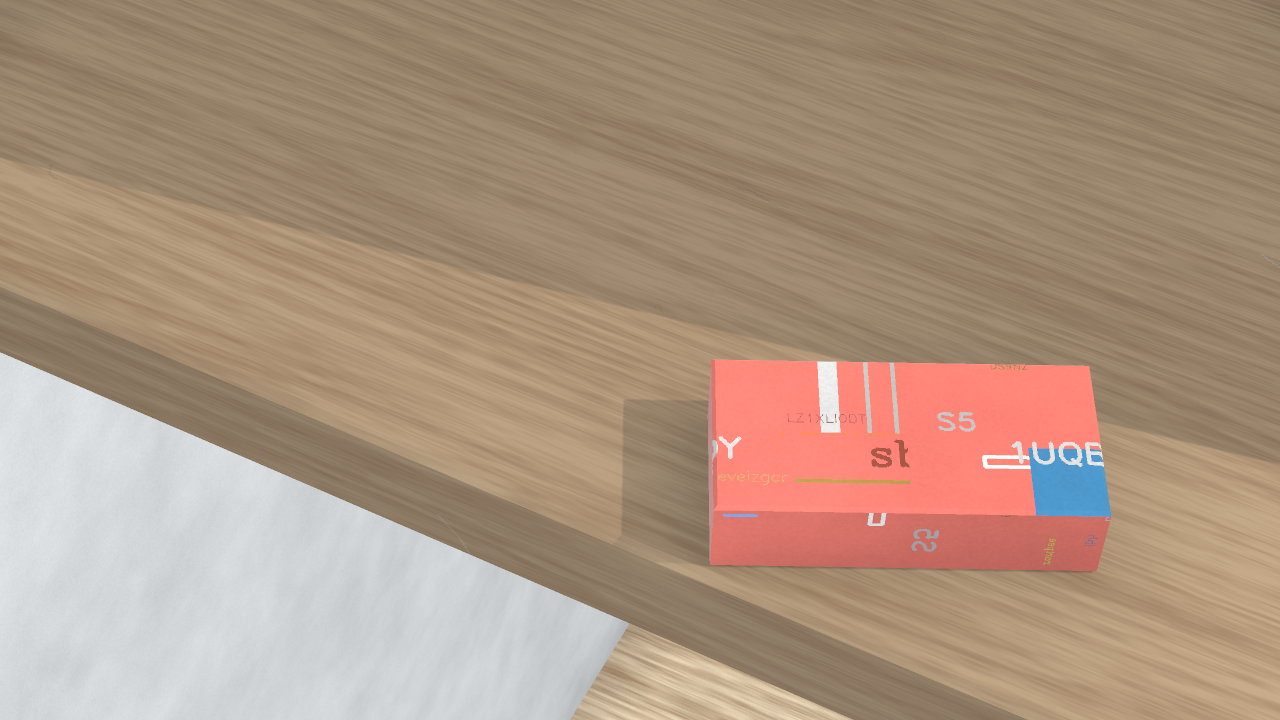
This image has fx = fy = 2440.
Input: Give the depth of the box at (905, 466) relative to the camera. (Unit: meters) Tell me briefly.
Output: 0.499 metres from the camera.
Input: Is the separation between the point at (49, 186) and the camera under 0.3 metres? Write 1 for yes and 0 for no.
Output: 0
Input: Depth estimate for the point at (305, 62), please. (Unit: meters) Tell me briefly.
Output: It's roughly 0.604 metres from the lens.
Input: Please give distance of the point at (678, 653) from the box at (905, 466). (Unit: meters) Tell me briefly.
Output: About 0.979 metres.
